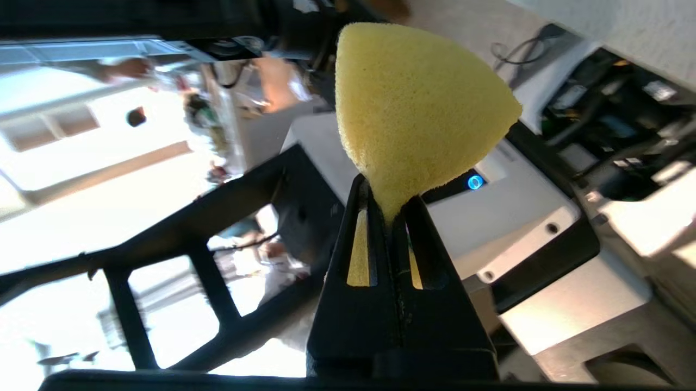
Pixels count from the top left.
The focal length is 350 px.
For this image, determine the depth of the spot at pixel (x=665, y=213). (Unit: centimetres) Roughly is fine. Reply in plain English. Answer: The camera is 80 cm from the spot at pixel (x=665, y=213).
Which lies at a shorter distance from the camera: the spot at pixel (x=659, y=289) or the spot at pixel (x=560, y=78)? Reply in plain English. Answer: Looks like the spot at pixel (x=659, y=289).
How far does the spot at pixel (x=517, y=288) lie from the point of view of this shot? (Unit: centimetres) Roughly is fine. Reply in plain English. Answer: Its depth is about 38 cm.
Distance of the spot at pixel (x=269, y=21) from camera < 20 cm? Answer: Nope.
